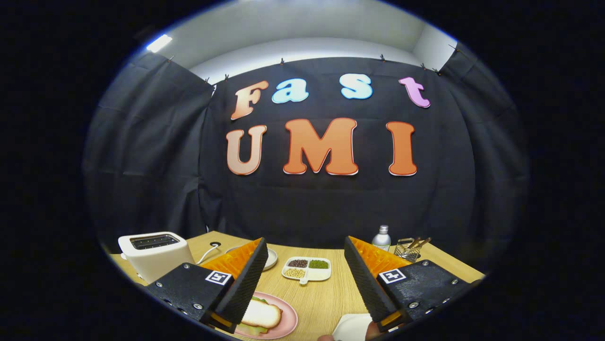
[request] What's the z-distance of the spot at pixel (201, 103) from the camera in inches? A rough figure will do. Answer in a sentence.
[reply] I'd say 39 in.
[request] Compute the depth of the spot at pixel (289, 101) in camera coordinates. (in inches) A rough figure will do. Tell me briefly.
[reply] Looks like 34 in.
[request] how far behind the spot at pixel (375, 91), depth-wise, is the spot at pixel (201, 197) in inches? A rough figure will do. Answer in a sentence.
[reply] That's about 8 in.
